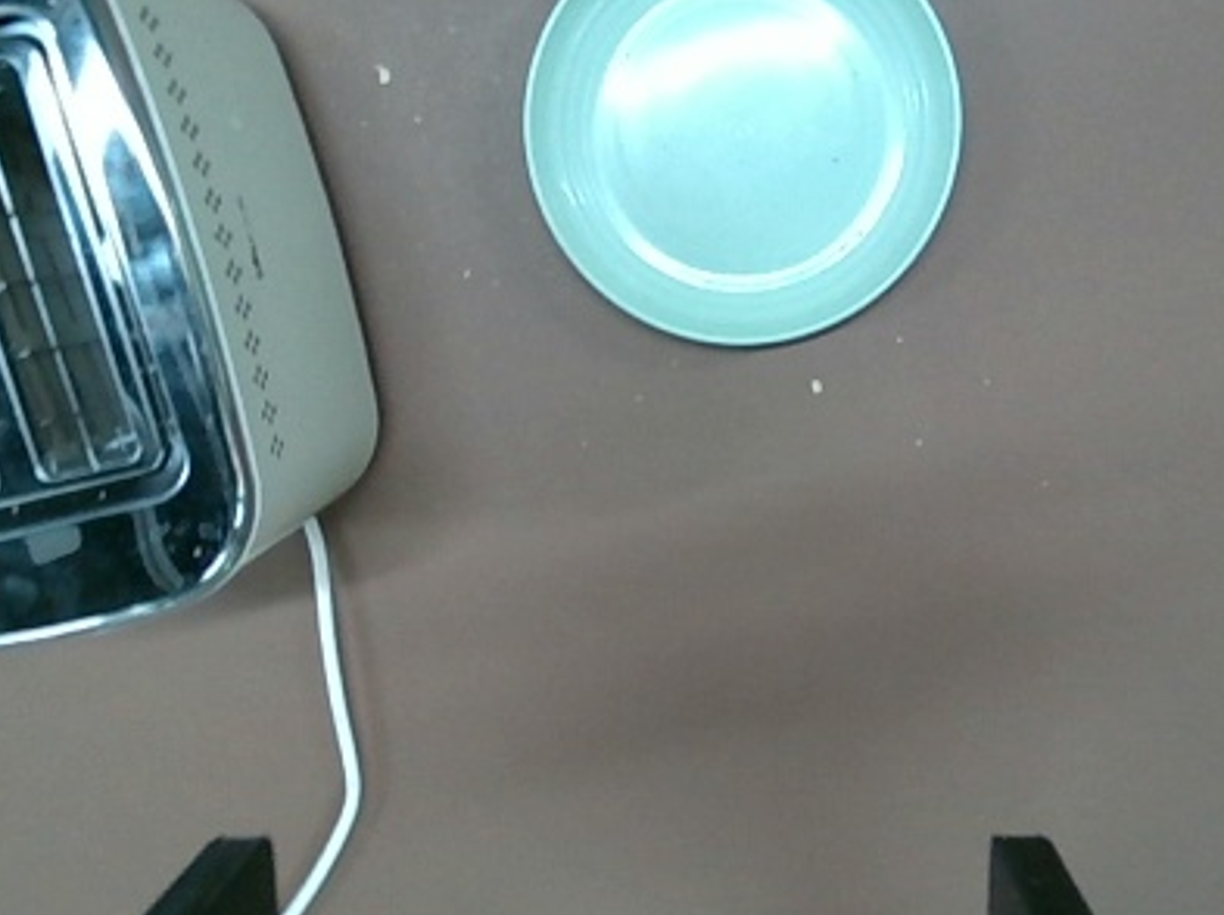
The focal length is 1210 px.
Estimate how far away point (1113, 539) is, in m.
0.605
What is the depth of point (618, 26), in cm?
55.3
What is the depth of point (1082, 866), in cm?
63.5
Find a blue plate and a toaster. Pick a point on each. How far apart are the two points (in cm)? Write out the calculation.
Blue plate: at (742, 104), depth ≈ 56.3 cm
Toaster: at (23, 213), depth ≈ 42.7 cm
Offset across the image ≈ 26.9 cm
Depth offset = 56.3 - 42.7 = 13.6 cm
Straight-line distance = √(offset across the image² + depth offset²) = √(26.9² + 13.6²) = 30.1 cm
